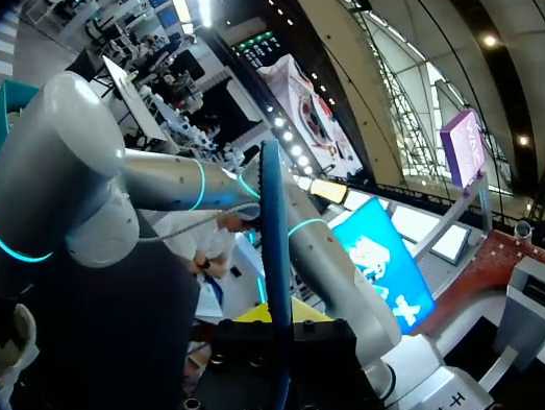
**Question:** Depth of point (451, 77) from the viewer? Round it. Answer in a sentence.
**Answer:** Along the camera's viewing axis, point (451, 77) is 3.2 meters out.

**Question:** Where along the depth axis is point (160, 104), counting from the camera? Round it. Answer in a sentence.
**Answer:** Point (160, 104) appears at a camera distance of 2.7 meters.

**Question:** Which has the larger distance to the camera, point (365, 364) or point (423, 154)? Answer in a sentence.
**Answer:** Comparing point (365, 364) with point (423, 154), the object at greater depth is point (423, 154).

**Question:** Point (363, 88) — depth? Round it. Answer in a sentence.
**Answer:** Point (363, 88) appears at a camera distance of 5.1 meters.

**Question:** how far away is point (382, 131) from the camera in this shot
Round it. Answer in a sentence.
**Answer:** In camera coordinates, point (382, 131) has a depth of 5.5 meters.

**Question:** So how far away from us is point (459, 269) in this picture? Round it. Answer in a sentence.
**Answer:** From where the picture was taken, point (459, 269) is about 1.8 meters away.

**Question:** From point (382, 131), how far is point (423, 154)? Round it. Answer in a sentence.
**Answer:** The segment joining point (382, 131) and point (423, 154) has a length of 1.4 meters.

